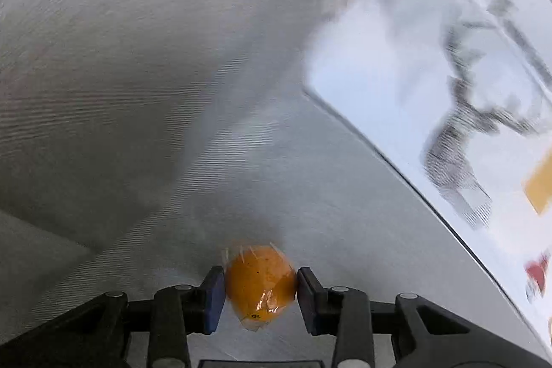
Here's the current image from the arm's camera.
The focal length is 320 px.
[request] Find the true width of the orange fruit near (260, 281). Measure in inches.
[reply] In reality, the orange fruit near (260, 281) is 1.3 in wide.
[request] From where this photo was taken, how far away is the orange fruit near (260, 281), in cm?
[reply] The orange fruit near (260, 281) lies at roughly 13.8 cm from the camera.
